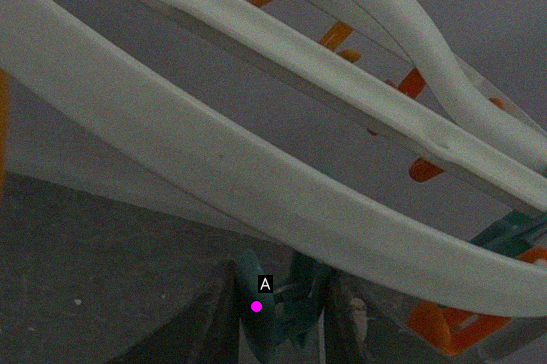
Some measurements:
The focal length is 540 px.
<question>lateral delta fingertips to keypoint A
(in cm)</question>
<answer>left by 0.7 cm</answer>
